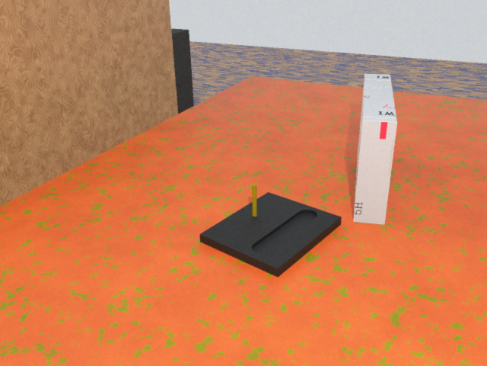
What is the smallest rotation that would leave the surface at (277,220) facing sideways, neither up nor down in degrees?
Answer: Approx. 89 degrees
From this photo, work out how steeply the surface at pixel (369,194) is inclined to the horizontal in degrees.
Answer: Approx. 90 degrees
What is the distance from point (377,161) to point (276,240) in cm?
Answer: Approx. 12.4 cm
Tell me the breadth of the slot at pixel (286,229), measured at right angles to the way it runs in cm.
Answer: Approx. 2.0 cm
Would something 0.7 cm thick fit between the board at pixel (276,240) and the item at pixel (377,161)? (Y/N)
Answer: Y
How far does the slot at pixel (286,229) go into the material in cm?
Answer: Approx. 0.4 cm
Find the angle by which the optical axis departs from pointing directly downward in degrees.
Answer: Approx. 64 degrees
